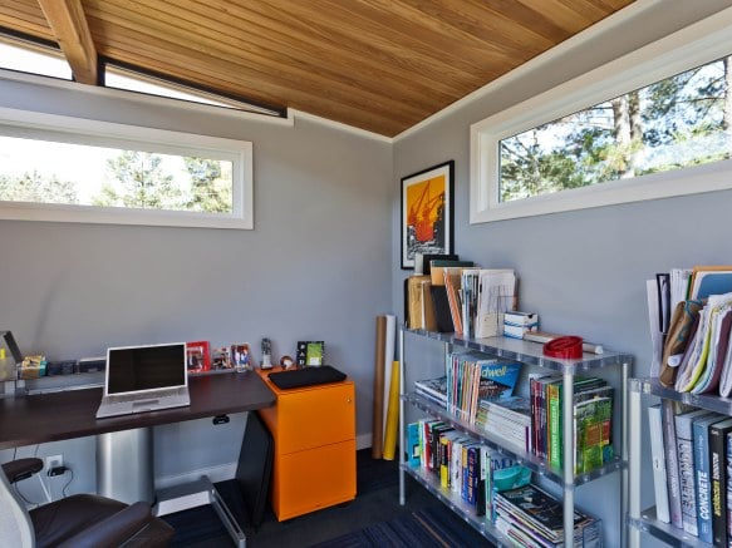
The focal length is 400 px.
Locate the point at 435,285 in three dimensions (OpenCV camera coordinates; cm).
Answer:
(38, 6, 221)

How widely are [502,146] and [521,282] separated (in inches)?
33.1

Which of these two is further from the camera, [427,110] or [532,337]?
[427,110]

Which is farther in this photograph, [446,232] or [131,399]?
[446,232]

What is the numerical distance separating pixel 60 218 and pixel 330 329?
6.03ft

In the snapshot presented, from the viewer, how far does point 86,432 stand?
64.1 inches

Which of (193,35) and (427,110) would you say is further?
(427,110)

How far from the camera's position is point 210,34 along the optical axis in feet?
6.68

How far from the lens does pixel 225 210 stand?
8.91ft

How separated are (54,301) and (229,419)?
49.8 inches

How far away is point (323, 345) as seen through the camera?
2.91m

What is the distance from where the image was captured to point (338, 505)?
7.87ft

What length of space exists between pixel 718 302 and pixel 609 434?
816mm

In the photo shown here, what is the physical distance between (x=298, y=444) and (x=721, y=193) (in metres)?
2.22

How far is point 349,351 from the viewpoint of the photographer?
122 inches

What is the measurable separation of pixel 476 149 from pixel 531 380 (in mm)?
1384

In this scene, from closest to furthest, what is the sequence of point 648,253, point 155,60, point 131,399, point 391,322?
point 648,253
point 131,399
point 155,60
point 391,322

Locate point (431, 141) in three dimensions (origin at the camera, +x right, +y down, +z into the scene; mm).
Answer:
(455, -935, 2818)

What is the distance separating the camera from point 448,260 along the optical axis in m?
2.39

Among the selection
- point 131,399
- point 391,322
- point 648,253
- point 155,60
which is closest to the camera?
point 648,253

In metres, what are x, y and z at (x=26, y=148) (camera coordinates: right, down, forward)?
(-1.95, -0.72, 2.22)

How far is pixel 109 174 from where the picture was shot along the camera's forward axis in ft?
7.87

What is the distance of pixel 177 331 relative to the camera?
2.52 m
